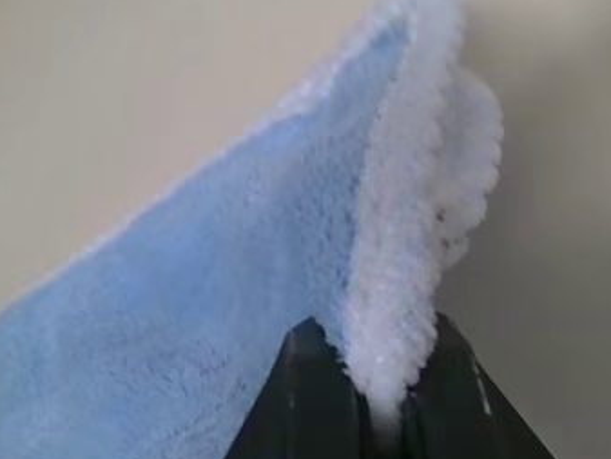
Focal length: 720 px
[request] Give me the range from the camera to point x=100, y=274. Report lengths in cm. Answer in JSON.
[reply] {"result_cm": 19.6}
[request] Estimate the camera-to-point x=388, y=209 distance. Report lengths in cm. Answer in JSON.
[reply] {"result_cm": 8.5}
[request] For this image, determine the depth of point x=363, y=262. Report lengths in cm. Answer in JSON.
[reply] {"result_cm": 8.1}
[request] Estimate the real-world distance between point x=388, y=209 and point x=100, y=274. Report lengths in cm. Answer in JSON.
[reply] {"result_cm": 13.0}
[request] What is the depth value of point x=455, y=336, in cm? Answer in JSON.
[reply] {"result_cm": 7.7}
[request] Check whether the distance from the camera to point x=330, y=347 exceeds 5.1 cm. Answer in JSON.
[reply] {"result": true}
